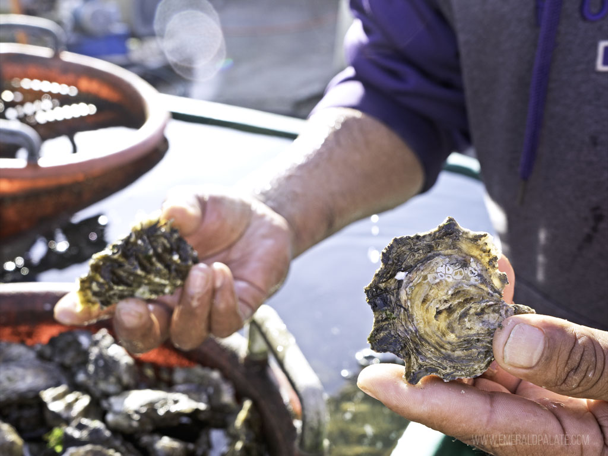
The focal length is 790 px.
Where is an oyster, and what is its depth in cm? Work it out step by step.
Position in the image: (439, 302)
Opposite edges: (428, 374), (450, 217)
Size in the image = sqrt((450 - 428)^2 + (374 - 217)^2) = 159 px
Real size ≈ 8.5 cm
Depth = focal length * real size / size in the image = 790 * 8.5 / 159 = 42.2 cm
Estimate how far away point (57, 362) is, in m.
0.593
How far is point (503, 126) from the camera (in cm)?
59.0
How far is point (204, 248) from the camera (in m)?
0.582
